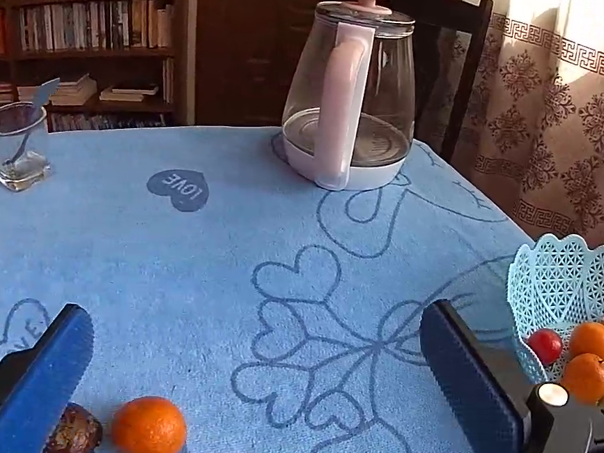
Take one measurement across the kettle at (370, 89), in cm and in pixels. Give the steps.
Real size ≈ 14.1 cm
Edge pixels: (290, 89), (414, 89)
Size in the image = 414 − 290 = 124 px
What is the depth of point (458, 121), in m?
1.15
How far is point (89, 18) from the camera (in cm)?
172.0
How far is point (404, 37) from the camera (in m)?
0.41
